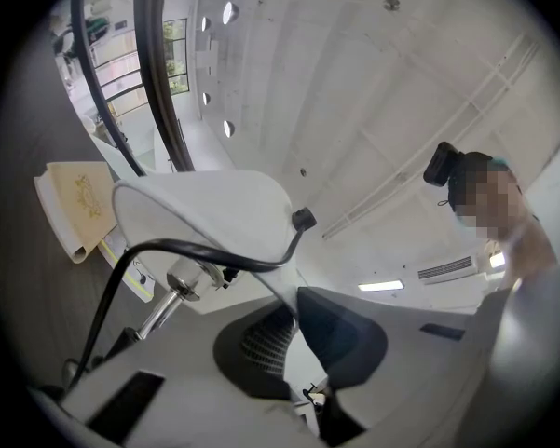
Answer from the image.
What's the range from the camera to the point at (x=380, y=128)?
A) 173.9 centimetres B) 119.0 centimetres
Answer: A)
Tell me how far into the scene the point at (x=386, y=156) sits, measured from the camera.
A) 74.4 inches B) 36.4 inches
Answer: A)
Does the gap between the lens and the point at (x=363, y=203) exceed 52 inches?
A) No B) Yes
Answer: B)
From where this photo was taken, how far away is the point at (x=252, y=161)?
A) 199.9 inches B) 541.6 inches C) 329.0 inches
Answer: A)
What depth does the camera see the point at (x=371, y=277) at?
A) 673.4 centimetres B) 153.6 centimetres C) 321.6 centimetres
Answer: C)
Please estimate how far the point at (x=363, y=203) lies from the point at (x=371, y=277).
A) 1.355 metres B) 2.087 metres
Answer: B)
